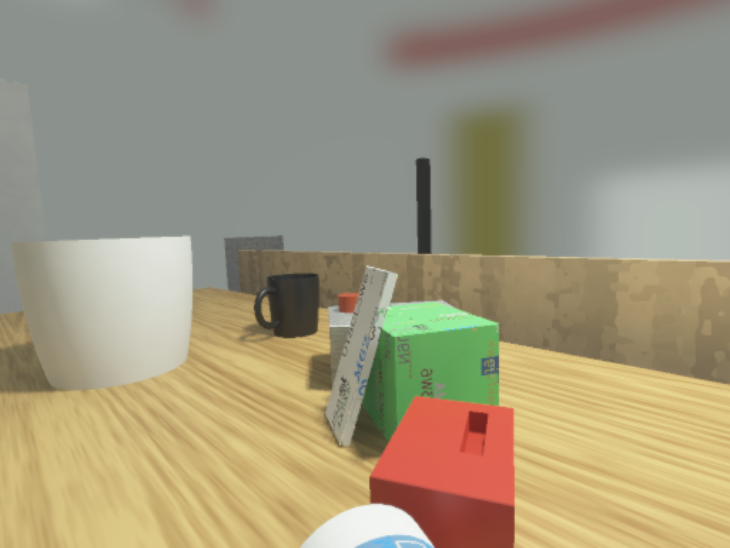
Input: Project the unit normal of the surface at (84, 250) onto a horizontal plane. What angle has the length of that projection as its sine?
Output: 90 deg.
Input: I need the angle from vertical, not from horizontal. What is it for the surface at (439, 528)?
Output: 0 deg.
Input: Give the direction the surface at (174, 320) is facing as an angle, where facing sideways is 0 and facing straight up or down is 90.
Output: 7 deg.
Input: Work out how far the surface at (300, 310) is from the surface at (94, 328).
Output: 0.244 m.
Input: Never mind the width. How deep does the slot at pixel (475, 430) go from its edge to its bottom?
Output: 0.011 m.
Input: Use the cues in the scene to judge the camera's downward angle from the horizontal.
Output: 6 deg.
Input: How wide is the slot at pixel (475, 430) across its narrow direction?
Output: 0.011 m.
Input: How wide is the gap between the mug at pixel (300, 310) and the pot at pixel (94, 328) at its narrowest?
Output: 0.077 m.
